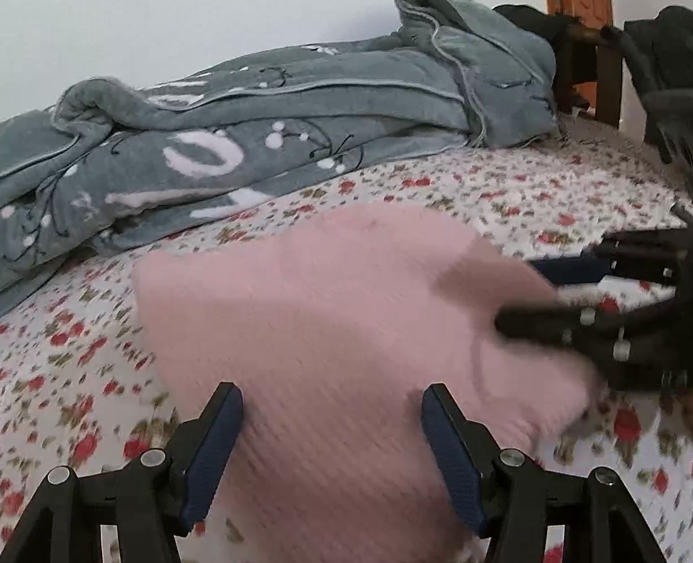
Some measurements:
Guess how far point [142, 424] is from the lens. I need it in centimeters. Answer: That's 16.6cm.
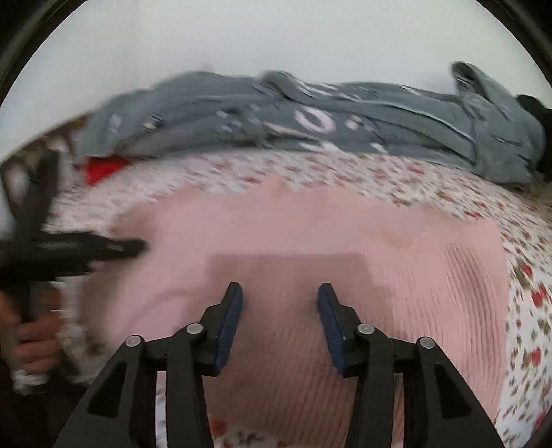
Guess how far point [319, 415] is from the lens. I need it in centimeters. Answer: That's 7.8cm.
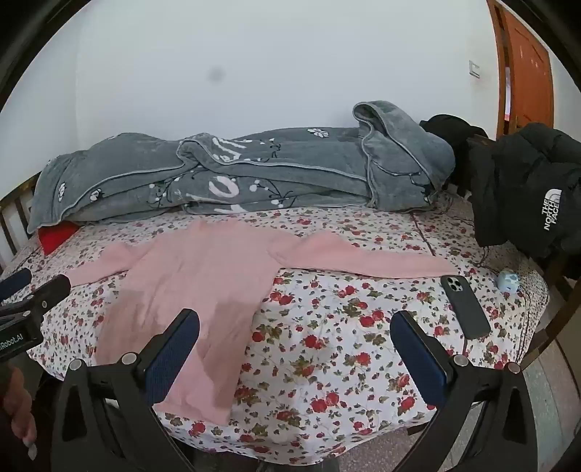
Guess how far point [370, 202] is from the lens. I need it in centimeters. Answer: That's 67.5cm.
